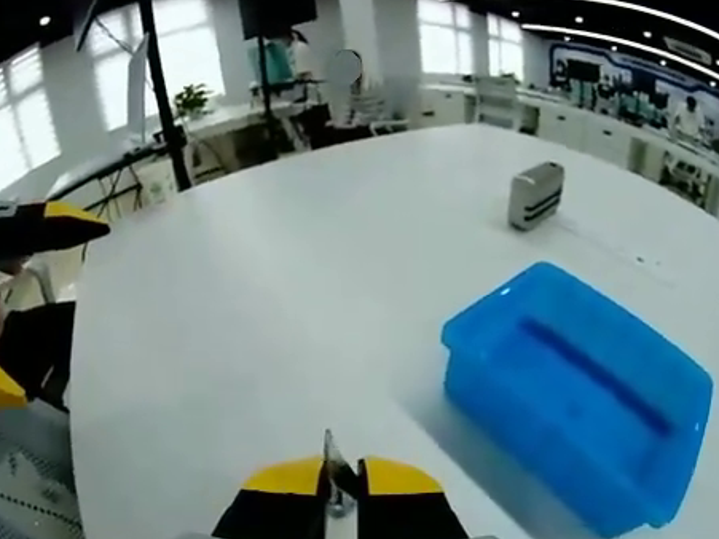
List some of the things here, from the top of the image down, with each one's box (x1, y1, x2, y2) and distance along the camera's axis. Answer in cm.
black monitor: [568, 59, 601, 85], 321.6 cm
grey mesh chair: [475, 77, 523, 129], 225.4 cm
green potted plant: [174, 83, 210, 120], 234.4 cm
white cabinet: [421, 89, 473, 126], 284.4 cm
white cabinet: [537, 104, 585, 150], 189.3 cm

